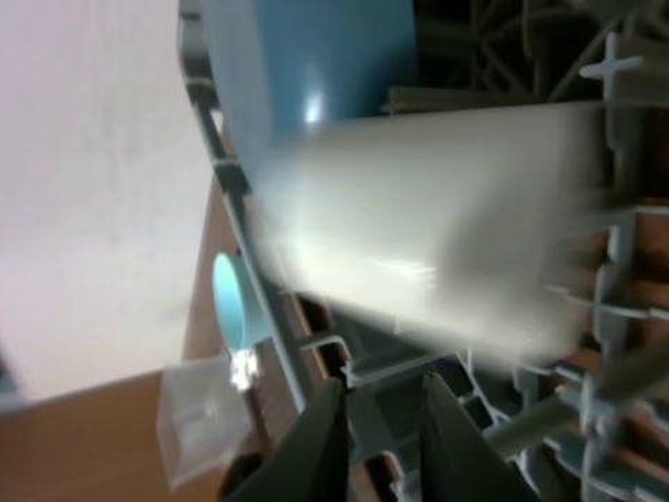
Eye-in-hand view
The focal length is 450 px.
1. What distance is point (552,200) from the camera at? Use mm. Digits only.
94
2. which is nearer, point (627,124) or point (530,56)
point (627,124)
3. Next: point (25,350) or point (46,205), which is closer to the camera?
point (46,205)
